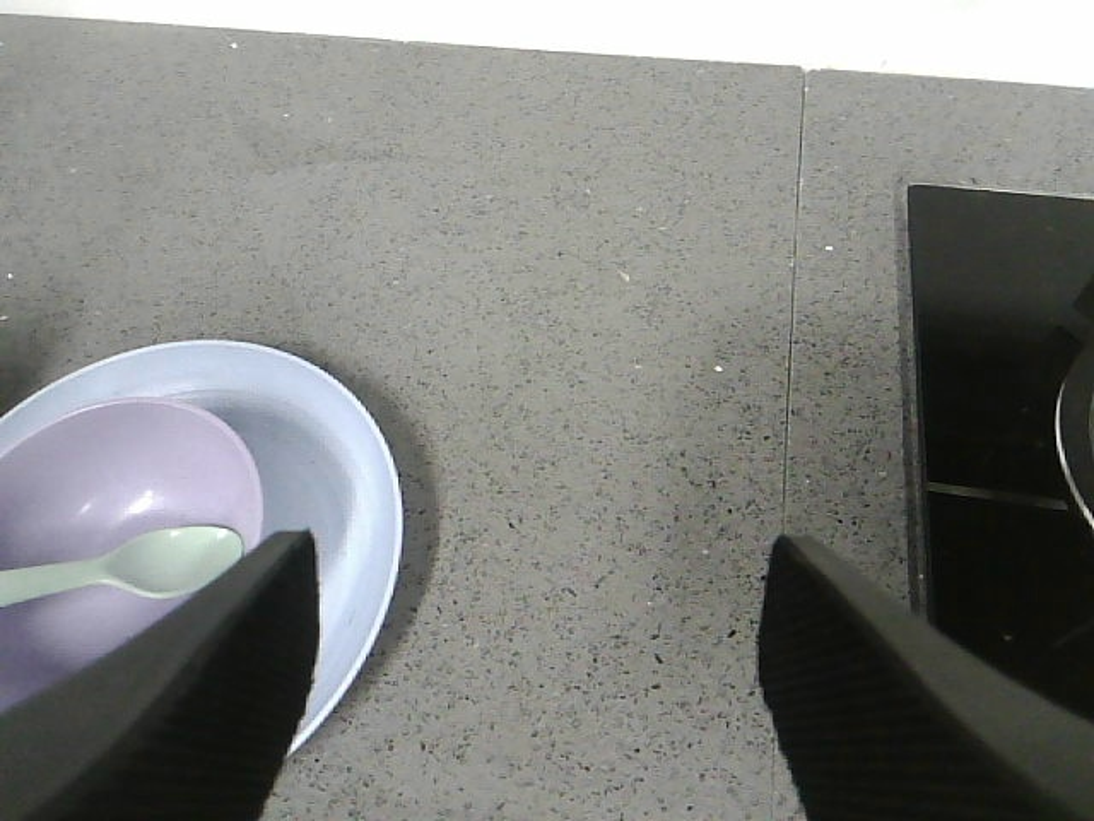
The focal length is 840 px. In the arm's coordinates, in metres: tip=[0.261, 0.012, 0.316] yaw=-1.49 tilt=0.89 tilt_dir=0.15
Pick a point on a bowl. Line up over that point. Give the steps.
Bowl: at (111, 471)
Going straight down, the gripper lands at: (584, 775)
Offset right in the image ≈ -0.222 m
Offset up in the image ≈ 0.131 m
Image right, in the arm's axes = (cos(yaw), sin(yaw)) = (cos(-1.49), sin(-1.49)) = (0.081, -0.997)
Image up, in the arm's axes = (-sin(yaw), cos(yaw)) = (0.997, 0.081)
Move = offset right × image right + offset up × image up = -0.222 × (0.081, -0.997) + 0.131 × (0.997, 0.081) = (0.113, 0.232) m
Goal = tip + move = (0.261, 0.012) + (0.113, 0.232) = (0.374, 0.244) m
Distance to move = √(0.113² + 0.232²) = 0.258 m
Lined up before the move (within 0.02 m)? 0.258 ≥ 0.02, so no
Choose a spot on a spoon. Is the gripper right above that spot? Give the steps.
Spoon: at (168, 563)
Going straight down, the gripper lands at: (584, 775)
Offset right in the image ≈ -0.183 m
Offset up in the image ≈ 0.085 m
Image right, in the arm's axes = (cos(yaw), sin(yaw)) = (cos(-1.49), sin(-1.49)) = (0.081, -0.997)
Image up, in the arm's axes = (-sin(yaw), cos(yaw)) = (0.997, 0.081)
Move = offset right × image right + offset up × image up = -0.183 × (0.081, -0.997) + 0.085 × (0.997, 0.081) = (0.070, 0.189) m
Goal = tip + move = (0.261, 0.012) + (0.070, 0.189) = (0.331, 0.201) m
Distance to move = √(0.070² + 0.189²) = 0.202 m
Lined up (within 0.02 m)? 0.202 ≥ 0.02, so no
